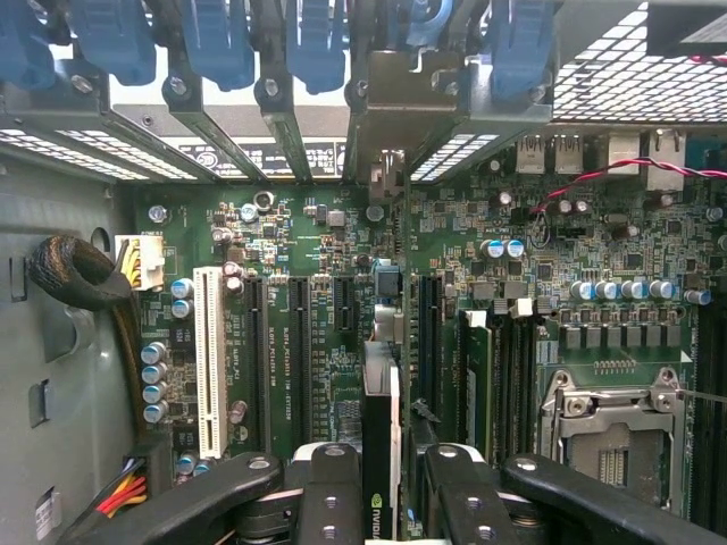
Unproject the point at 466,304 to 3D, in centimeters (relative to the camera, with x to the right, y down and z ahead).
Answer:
(5.0, 1.3, 21.6)

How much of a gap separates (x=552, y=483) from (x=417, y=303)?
126 millimetres

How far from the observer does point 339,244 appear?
21.1 centimetres

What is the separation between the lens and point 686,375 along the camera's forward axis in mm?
226

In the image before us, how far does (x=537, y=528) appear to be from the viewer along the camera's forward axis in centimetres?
9.2

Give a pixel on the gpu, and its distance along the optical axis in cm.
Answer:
(379, 409), 12.3 cm

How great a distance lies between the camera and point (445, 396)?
217mm

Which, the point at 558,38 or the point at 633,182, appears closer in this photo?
the point at 558,38

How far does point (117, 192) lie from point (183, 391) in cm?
9.6

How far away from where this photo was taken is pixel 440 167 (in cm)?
16.9

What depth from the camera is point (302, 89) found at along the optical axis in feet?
0.344

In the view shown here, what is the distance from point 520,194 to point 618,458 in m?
0.143

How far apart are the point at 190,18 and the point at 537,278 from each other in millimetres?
186

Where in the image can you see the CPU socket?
(615,437)

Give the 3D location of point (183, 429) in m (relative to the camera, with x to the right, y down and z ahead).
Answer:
(-0.084, 0.072, 0.209)

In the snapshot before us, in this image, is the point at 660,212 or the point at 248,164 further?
the point at 660,212

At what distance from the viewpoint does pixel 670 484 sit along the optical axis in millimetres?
228

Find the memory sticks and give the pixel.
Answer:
(477, 375)

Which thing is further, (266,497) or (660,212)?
(660,212)

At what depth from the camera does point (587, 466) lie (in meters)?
0.223

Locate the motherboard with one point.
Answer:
[318,250]
